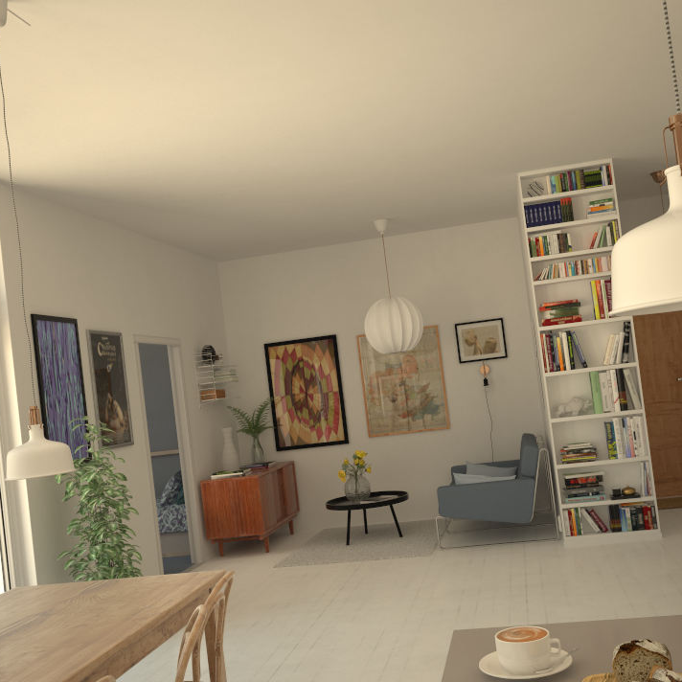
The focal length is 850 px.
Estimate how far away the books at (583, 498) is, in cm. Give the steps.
Edges: (565, 498), (606, 496)
Real size ~ 32.1 cm
Apparent size = sqrt((606 - 565)**2 + (498 - 496)**2) = 41 px
Depth = focal length * real size / apparent size = 850 * 32.1 / 41 = 665.5 cm
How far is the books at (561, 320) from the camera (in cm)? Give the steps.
Edges: (541, 323), (581, 317)
Real size ~ 31.7 cm
Apparent size = sqrt((581 - 541)**2 + (323 - 317)**2) = 40 px
Depth = focal length * real size / apparent size = 850 * 31.7 / 40 = 673.6 cm
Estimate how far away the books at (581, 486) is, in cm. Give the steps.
Edges: (565, 487), (602, 487)
Real size ~ 28.5 cm
Apparent size = 602 - 565 = 37 px
Depth = focal length * real size / apparent size = 850 * 28.5 / 37 = 654.7 cm
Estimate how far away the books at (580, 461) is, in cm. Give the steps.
Edges: (562, 462), (594, 460)
Real size ~ 25.1 cm
Apparent size = sqrt((594 - 562)**2 + (462 - 460)**2) = 32 px
Depth = focal length * real size / apparent size = 850 * 25.1 / 32 = 666.7 cm
